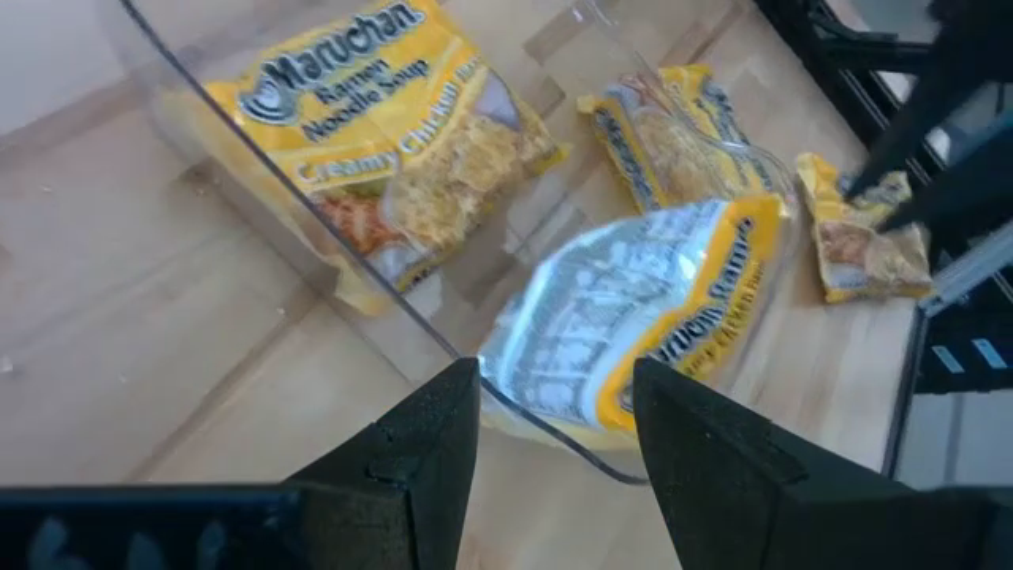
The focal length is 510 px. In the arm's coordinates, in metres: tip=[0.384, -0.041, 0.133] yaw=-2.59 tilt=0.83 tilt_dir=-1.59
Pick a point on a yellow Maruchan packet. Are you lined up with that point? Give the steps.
Yellow Maruchan packet: at (374, 105)
Going straight down, the gripper lands at: (376, 421)
Error right in the image ≈ -0.022 m
Error up in the image ≈ 0.129 m
Image right, in the arm's axes = (cos(yaw), sin(yaw)) = (cos(-2.59), sin(-2.59)) = (-0.852, -0.524)
Image up, in the arm's axes = (-sin(yaw), cos(yaw)) = (0.524, -0.852)
Move = error right × image right + error up × image up = -0.022 × (-0.852, -0.524) + 0.129 × (0.524, -0.852) = (0.086, -0.098) m
Target = tip + move = (0.384, -0.041) + (0.086, -0.098) = (0.470, -0.139) m
Distance to move = √(0.086² + (-0.098)²) = 0.130 m
Lined up (within 0.02 m)? 0.130 ≥ 0.02, so no
